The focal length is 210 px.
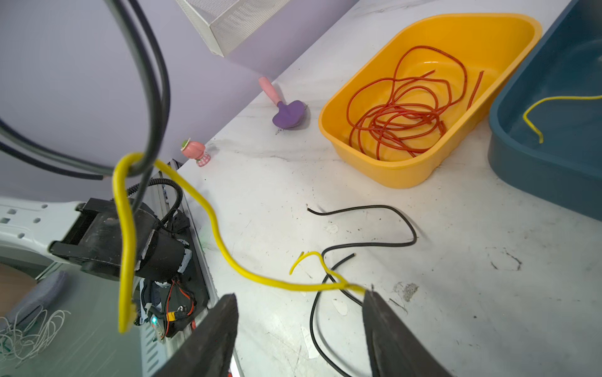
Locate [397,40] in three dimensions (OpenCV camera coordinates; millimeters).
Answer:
(152, -202, 321)

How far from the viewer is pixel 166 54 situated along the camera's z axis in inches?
17.92

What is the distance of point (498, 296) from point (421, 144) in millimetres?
169

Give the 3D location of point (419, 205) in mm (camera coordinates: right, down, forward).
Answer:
(141, 26, 244)

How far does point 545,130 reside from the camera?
22.5cm

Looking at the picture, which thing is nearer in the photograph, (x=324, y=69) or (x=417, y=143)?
(x=417, y=143)

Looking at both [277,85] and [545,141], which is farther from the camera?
[277,85]

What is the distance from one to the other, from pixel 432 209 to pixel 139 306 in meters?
0.46

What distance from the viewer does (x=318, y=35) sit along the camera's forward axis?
24.34 inches

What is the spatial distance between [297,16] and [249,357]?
68.4 centimetres

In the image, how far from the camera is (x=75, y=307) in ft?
1.35

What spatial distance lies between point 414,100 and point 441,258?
0.22 meters

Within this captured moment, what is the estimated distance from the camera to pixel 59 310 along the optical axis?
42.7cm

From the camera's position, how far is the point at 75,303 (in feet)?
1.38

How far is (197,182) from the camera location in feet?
1.51

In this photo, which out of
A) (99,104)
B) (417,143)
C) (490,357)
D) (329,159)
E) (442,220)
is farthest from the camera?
(99,104)

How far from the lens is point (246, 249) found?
1.032 ft
